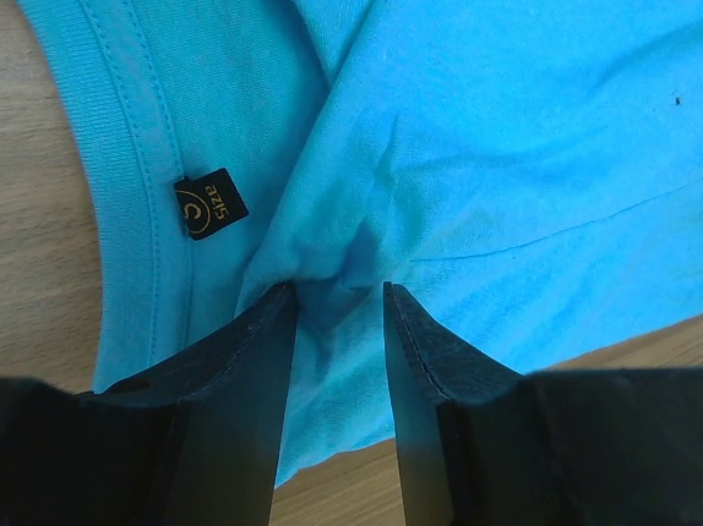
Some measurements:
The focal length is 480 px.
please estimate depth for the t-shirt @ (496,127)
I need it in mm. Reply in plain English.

The camera is separated from the t-shirt @ (496,127) by 153 mm.

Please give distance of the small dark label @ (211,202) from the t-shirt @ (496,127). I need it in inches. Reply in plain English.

The small dark label @ (211,202) and the t-shirt @ (496,127) are 4 in apart.

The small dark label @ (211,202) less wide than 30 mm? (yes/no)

Yes

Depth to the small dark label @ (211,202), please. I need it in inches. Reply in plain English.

The small dark label @ (211,202) lies at roughly 5 in from the camera.

